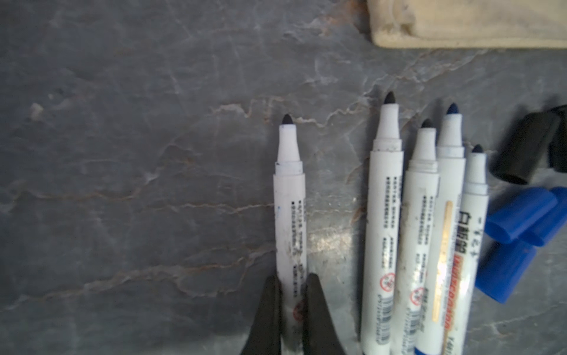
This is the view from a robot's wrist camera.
Looking at the spot at (429, 273) and the spot at (123, 137), the camera sits closer to the spot at (123, 137).
From where the picture was taken, the spot at (217, 234) is about 3.5 inches away.
The image puts the spot at (451, 144) at a depth of 3.7 inches.
